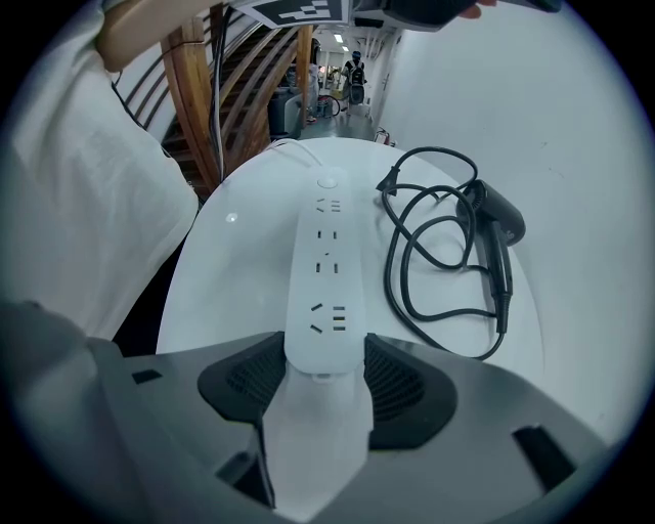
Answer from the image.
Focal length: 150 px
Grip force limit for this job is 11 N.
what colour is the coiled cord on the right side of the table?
The coiled cord is black.
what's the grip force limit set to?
The grip force limit is 11 N.
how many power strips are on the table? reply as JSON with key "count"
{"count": 1}
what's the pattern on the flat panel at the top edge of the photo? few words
blocky black and white squares
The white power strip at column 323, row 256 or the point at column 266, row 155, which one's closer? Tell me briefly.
Going with the white power strip at column 323, row 256.
